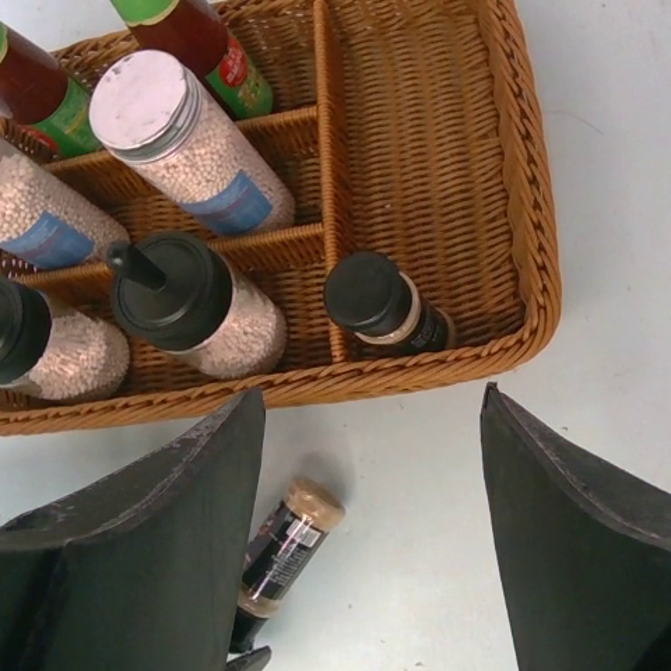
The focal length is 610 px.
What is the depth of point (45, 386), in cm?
38.1
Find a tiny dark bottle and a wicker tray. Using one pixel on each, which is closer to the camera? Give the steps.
Tiny dark bottle: at (378, 306), depth: about 28.7 cm
Wicker tray: at (399, 140), depth: about 42.8 cm
Compare the depths: 28.7 < 42.8
Closer: tiny dark bottle
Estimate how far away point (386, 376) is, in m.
0.33
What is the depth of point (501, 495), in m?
0.12
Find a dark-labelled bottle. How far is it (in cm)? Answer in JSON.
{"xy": [3, 63], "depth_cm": 37.0}
